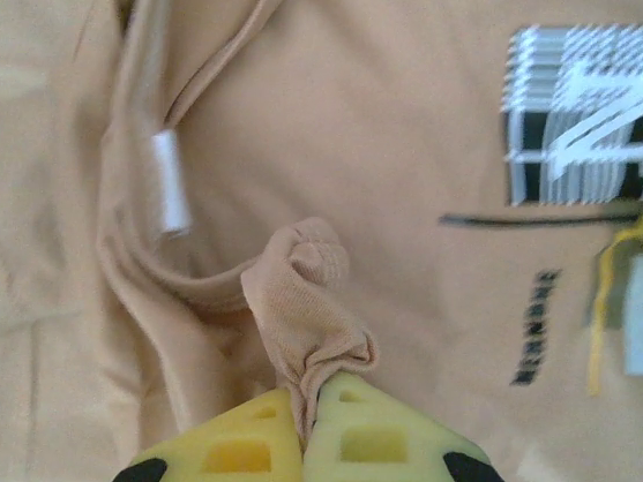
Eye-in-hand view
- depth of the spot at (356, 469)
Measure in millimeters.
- 61 millimeters
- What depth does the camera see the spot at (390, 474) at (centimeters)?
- 6.1 centimeters
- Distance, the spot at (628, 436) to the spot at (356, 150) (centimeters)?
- 14.6 centimeters
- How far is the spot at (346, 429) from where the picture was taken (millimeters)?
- 70 millimeters
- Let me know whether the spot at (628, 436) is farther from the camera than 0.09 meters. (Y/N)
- Y
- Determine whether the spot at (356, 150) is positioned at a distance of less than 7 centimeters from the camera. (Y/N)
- N
